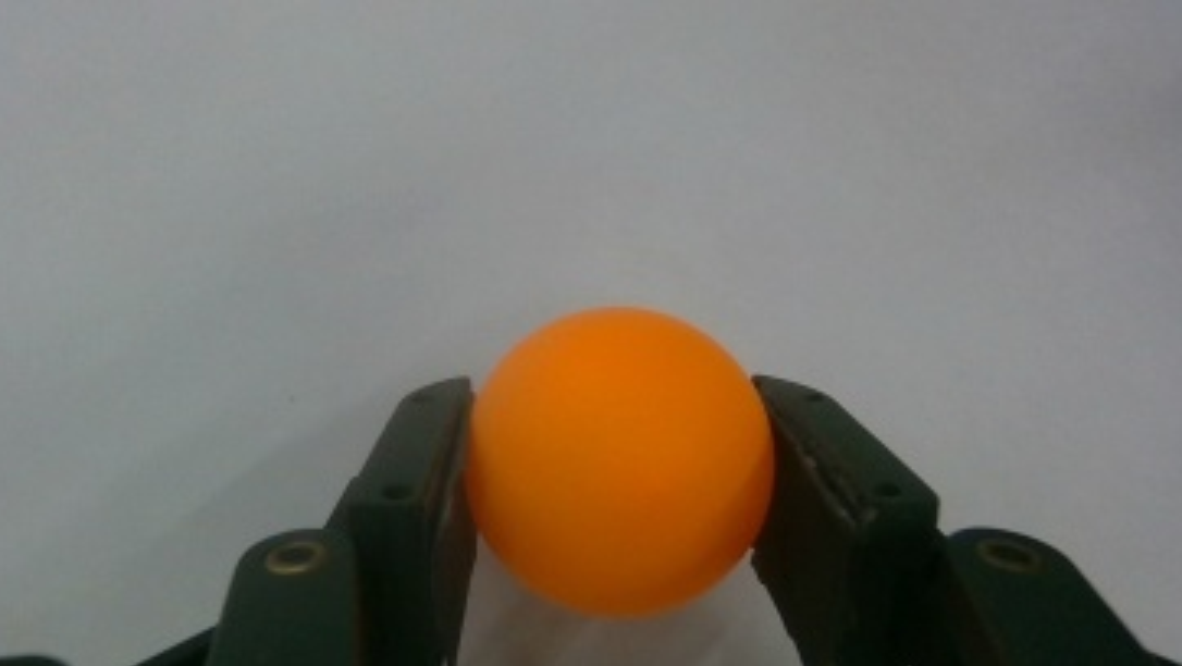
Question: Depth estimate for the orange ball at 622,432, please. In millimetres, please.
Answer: It's about 69 mm away.

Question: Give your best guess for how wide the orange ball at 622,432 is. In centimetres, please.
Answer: That'd be about 3.3 cm.

